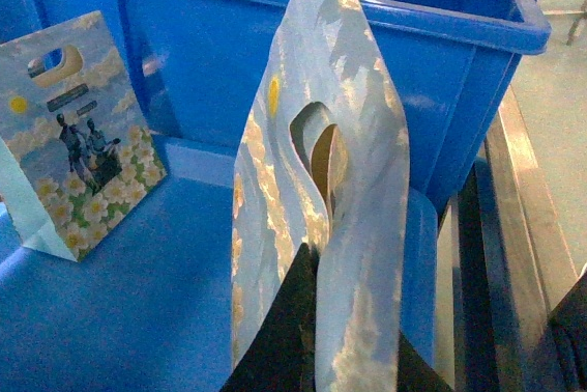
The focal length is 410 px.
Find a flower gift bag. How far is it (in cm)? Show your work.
Position in the image: (57, 117)
Edge pixels: (26, 36), (103, 238)
Apparent span = sqrt((103 - 26)**2 + (238 - 36)**2) = 216 px
Actual span ~ 15.5 cm
Depth = focal length * actual span / apparent span = 410 * 15.5 / 216 = 29.4 cm
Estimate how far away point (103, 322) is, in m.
0.273
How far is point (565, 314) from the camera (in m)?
0.235
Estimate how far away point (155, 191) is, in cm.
37.5
